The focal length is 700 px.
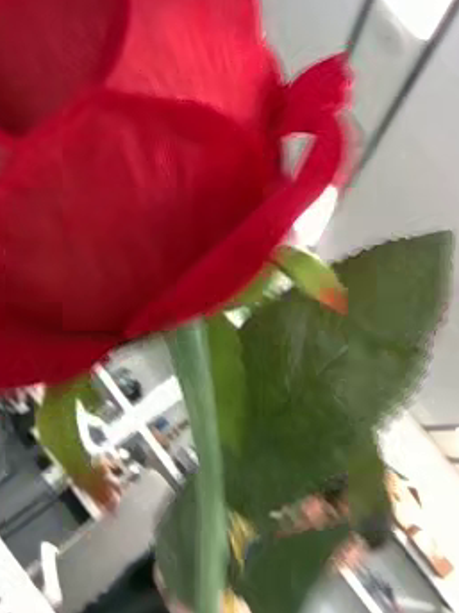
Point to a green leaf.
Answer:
[324,381]

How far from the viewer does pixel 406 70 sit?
308.7 cm

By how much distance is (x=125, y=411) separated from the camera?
5.535m

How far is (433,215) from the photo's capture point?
3647mm

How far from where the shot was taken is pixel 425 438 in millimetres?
5746

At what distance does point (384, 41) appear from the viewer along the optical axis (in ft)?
10.122

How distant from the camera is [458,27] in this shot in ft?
8.750

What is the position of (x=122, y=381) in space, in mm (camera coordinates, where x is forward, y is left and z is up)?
(5628, 848, -598)

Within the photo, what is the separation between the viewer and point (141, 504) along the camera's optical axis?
159.5 cm

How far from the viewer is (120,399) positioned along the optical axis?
5.567m
